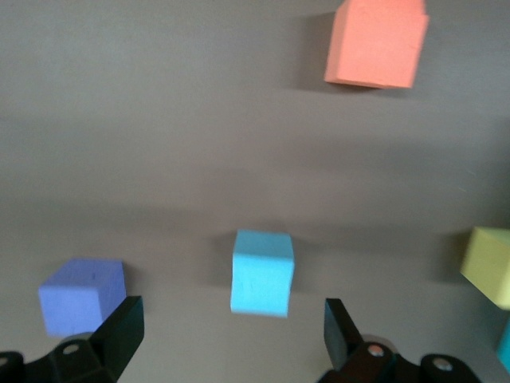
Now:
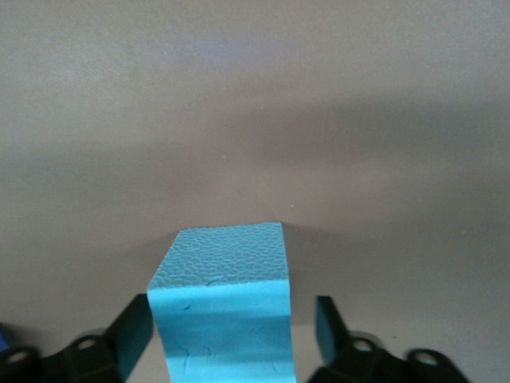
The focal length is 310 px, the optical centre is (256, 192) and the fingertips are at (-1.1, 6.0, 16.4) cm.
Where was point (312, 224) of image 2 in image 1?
[305, 236]
